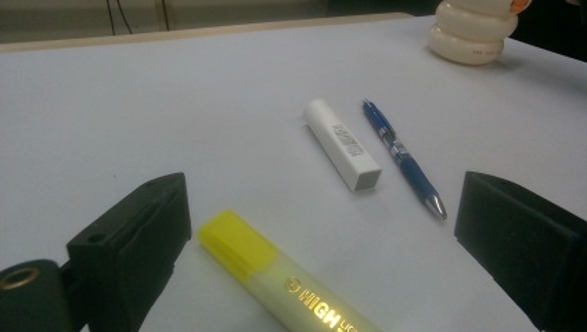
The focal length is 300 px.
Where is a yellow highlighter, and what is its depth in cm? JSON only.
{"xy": [277, 275], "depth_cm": 13.9}
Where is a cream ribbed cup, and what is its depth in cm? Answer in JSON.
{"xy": [475, 32], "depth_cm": 38.4}
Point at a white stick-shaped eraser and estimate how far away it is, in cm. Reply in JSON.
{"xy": [342, 143], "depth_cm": 21.4}
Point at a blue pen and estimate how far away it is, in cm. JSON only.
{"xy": [402, 157], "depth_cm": 22.6}
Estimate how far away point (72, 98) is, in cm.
26.1
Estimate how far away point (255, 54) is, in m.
0.38
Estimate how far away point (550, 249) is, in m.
0.06
